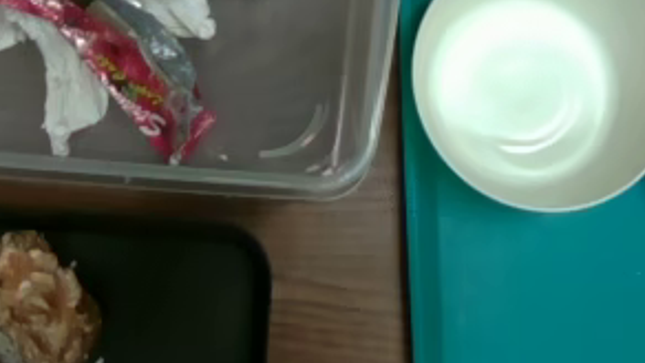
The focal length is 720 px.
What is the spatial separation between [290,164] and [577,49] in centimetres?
15.4

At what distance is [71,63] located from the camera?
13.18 inches

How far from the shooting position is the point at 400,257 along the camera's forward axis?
35.1cm

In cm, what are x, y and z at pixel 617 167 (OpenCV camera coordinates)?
(13.7, -0.7, 32.8)

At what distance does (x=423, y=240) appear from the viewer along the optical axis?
1.134ft

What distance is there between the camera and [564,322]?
34.8 centimetres

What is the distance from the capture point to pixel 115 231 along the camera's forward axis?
34.9 centimetres

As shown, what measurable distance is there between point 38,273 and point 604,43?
288mm

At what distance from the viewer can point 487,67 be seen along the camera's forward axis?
354 millimetres

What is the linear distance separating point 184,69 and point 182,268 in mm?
99

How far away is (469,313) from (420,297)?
0.087 ft

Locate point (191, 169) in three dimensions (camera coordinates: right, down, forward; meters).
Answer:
(-0.058, -0.006, 0.323)

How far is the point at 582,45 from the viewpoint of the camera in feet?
1.15

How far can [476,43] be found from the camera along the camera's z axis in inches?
13.85

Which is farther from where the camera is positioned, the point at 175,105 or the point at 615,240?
the point at 615,240

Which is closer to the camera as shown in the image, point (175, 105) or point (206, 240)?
point (175, 105)

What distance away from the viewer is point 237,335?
1.140 ft

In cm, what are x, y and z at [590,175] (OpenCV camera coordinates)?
(12.7, -0.3, 33.5)

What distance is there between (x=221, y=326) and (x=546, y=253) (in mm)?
162

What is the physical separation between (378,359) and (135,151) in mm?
153
